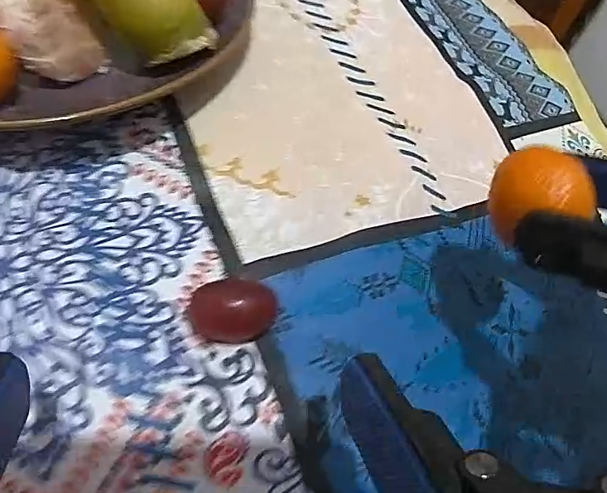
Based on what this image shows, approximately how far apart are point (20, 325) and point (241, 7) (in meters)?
0.162

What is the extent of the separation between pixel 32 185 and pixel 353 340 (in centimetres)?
12.8

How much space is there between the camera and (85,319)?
14.8cm

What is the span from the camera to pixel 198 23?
17.8 centimetres

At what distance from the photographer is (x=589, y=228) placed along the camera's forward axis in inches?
4.74

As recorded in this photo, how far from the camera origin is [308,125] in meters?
0.215

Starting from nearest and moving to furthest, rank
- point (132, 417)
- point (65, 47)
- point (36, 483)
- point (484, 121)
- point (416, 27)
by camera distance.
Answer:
point (36, 483) → point (132, 417) → point (65, 47) → point (484, 121) → point (416, 27)

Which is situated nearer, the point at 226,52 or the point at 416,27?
the point at 226,52

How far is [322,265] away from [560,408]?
0.119 metres

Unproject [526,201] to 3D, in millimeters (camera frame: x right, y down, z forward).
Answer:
(65, -12, 137)

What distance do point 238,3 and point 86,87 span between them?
0.266ft

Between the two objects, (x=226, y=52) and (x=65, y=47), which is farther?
(x=226, y=52)

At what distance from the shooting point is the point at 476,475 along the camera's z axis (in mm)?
75

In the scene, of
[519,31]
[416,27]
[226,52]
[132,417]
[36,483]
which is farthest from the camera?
[519,31]

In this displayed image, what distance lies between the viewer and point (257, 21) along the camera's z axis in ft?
0.782

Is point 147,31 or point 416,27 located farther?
point 416,27

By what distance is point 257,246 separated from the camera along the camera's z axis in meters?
0.179

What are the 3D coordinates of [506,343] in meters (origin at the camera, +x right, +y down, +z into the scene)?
(0.085, 0.039, 0.196)

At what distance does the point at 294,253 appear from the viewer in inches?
7.16

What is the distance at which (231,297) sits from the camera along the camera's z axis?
153 millimetres

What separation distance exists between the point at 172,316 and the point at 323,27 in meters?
0.178

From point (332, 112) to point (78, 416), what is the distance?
0.538ft

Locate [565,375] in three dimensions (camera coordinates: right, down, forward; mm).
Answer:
(117, 55, 196)
